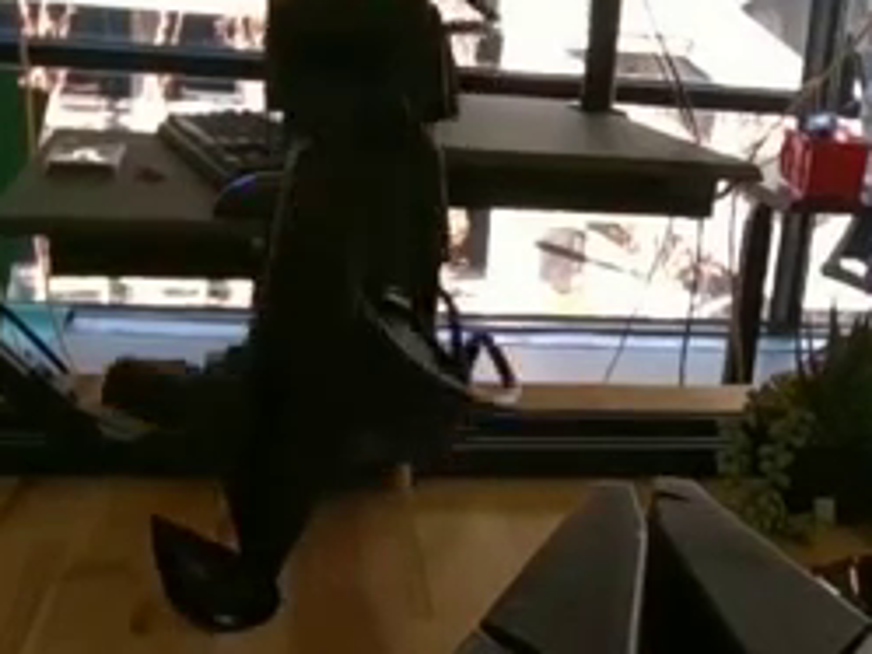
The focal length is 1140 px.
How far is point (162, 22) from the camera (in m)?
3.21
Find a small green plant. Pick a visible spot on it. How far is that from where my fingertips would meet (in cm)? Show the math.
Where the fingertips would meet: pixel (651, 527), depth ≈ 10.9 cm
Small green plant: pixel (845, 421), depth ≈ 68.2 cm
Forward = object depth - fingertip depth = 68.2 - 10.9 = 57.3 cm
Right of the fingertips ≈ 17.3 cm
Down from the fingertips ≈ 3.4 cm
Distance = √(forward² + right² + down²) = √(57.3² + 17.3² + 3.4²) = 60.0 cm
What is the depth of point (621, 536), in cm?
8.8
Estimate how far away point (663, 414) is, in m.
0.83
